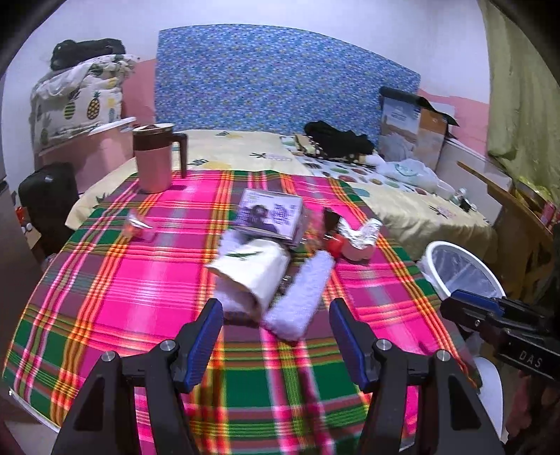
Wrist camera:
Input: In this image, which is closer: the surface at (429,351) or the surface at (94,204)? Reply in plain English.
Output: Between the surface at (429,351) and the surface at (94,204), the one closer to the camera is the surface at (429,351).
Input: how far away is the surface at (219,286) from the camera in this shot
[centimetres] Roughly is fine. Reply in plain English.
Output: In this image, the depth of the surface at (219,286) is roughly 19 centimeters.
Input: Tell me the distance from the camera to the surface at (449,318). [centimetres] Roughly is fine. Reply in plain English.
Output: The picture puts the surface at (449,318) at a depth of 12 centimeters.
